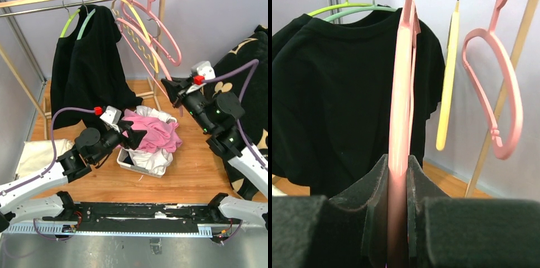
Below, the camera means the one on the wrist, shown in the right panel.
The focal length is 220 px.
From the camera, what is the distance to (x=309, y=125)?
0.403 m

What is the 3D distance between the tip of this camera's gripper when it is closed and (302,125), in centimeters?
30.4

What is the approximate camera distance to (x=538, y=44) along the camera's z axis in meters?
0.480

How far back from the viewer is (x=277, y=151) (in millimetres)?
403

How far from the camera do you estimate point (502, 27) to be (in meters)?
0.510

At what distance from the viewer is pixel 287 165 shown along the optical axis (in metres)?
0.411

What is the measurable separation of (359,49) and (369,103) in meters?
0.109

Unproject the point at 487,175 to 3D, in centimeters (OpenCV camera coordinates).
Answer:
(27.5, 14.2, 72.9)

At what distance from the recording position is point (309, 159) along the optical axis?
41.6cm

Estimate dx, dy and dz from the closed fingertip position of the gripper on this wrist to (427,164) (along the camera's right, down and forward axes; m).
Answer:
(0.085, 0.095, 0.665)

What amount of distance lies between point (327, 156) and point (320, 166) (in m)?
0.024

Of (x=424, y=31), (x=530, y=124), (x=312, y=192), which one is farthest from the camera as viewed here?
(x=530, y=124)

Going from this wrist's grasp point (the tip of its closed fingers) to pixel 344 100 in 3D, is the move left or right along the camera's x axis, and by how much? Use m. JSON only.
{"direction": "left", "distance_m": 0.114}

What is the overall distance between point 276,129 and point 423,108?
34.3 cm

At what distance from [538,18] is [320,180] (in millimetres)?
578

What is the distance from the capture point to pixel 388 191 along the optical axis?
0.111 metres

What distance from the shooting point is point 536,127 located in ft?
1.839

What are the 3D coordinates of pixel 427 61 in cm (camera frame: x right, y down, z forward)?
(5.3, -18.0, 53.5)

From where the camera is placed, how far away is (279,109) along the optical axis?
35.4 cm

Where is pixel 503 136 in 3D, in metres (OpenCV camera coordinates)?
(0.285, 0.007, 0.630)

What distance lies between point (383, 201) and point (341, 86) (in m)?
0.353

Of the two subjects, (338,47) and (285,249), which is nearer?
(285,249)

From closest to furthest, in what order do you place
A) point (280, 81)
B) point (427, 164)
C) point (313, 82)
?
point (280, 81) → point (313, 82) → point (427, 164)

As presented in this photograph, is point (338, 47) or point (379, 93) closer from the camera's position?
point (338, 47)

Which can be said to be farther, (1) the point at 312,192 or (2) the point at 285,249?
(1) the point at 312,192

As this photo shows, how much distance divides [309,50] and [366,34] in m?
0.108

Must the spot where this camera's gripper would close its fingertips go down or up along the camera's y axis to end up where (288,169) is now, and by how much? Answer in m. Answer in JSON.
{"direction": "down", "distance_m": 0.049}
